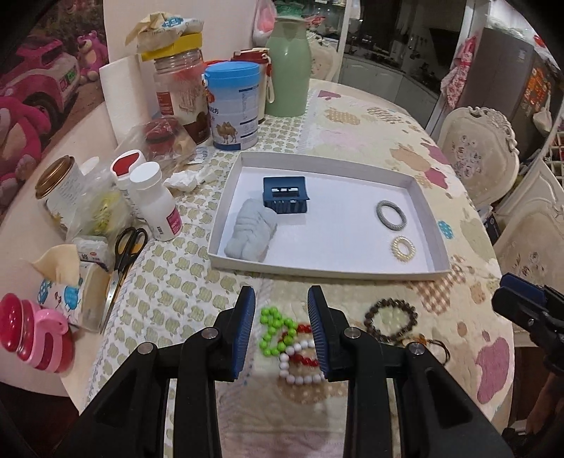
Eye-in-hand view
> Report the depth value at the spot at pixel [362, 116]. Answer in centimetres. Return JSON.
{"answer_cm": 57.6}
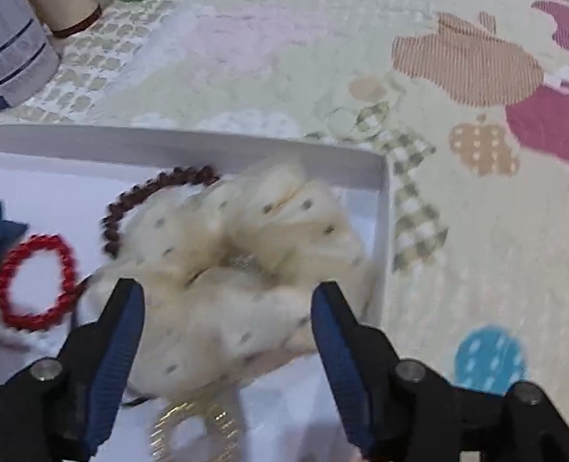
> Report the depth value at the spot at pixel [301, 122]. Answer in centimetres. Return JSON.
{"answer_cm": 26.8}
